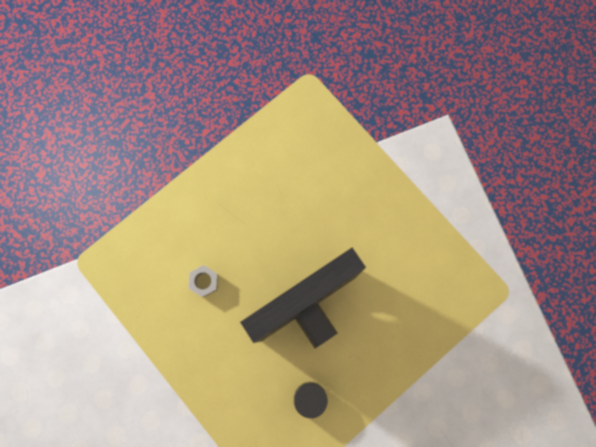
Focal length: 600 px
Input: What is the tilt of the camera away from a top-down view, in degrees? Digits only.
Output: 11
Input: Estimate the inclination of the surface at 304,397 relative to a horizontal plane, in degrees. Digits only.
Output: 0
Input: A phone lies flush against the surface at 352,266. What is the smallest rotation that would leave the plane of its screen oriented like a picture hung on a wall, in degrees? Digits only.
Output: 90
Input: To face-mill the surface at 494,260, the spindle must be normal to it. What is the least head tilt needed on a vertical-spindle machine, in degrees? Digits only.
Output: 0
